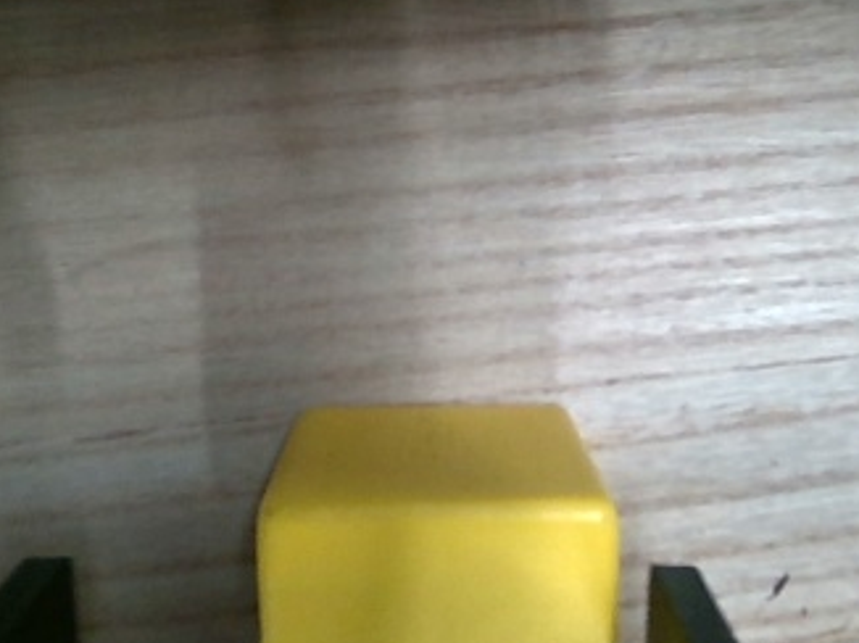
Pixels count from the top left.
Tell me the sideways distance I'd have to cover to line up with the block seen at (438,617). In inches, please. Number only. Count right as positive.

0.4

Give the depth of the block seen at (438,617) relative to the camera. In inches, please. Number only.

5.5

